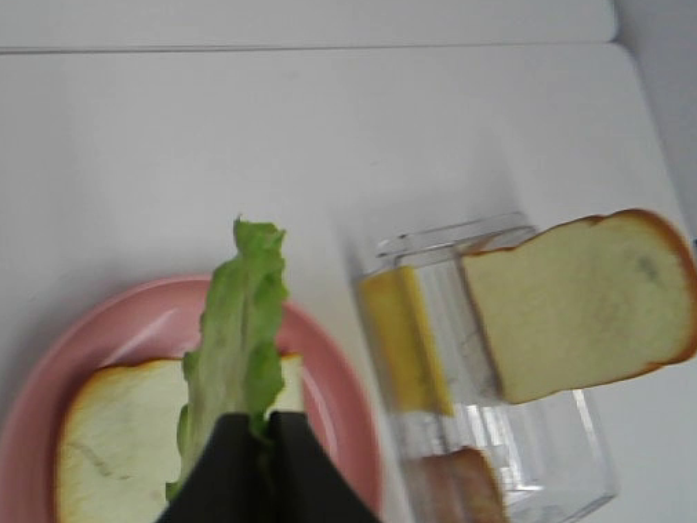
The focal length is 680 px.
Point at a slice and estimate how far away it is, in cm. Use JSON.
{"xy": [588, 305], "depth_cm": 42.6}
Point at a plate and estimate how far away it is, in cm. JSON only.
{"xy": [146, 323], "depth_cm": 35.6}
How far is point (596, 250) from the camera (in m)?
0.42
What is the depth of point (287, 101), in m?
0.45
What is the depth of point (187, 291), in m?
0.36
